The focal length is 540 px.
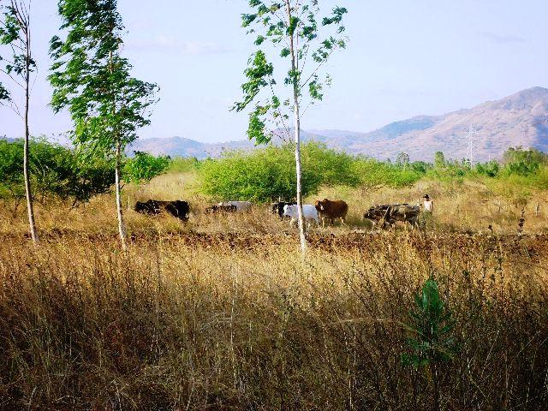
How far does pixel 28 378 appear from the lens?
4215mm

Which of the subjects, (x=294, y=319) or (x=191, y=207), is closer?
(x=294, y=319)

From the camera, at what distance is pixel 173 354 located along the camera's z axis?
4453 mm

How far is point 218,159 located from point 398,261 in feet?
57.1

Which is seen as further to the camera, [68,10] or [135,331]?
[68,10]

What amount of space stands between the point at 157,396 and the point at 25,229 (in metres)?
13.0

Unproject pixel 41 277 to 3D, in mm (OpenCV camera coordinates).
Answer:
(-2358, 734, 5523)

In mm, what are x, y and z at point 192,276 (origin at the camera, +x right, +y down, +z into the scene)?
(-866, 748, 5766)

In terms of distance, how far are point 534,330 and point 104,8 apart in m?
11.0

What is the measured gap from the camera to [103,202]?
18641mm

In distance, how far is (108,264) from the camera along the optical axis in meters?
6.28

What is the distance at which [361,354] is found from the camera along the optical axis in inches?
125

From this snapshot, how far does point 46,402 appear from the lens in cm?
400

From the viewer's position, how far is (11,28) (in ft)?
39.4

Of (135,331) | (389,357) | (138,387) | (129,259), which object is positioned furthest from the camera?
(129,259)

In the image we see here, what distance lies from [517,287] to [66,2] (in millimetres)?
10649

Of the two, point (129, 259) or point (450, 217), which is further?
point (450, 217)

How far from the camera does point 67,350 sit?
4812mm

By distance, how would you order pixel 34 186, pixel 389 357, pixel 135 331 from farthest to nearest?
pixel 34 186 > pixel 135 331 > pixel 389 357

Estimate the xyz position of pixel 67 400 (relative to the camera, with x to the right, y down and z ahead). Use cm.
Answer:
(-154, 145, 404)

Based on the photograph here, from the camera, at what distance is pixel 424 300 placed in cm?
268

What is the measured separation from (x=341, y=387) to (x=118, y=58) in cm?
1048

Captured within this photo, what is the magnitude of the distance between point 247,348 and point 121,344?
3.56 ft
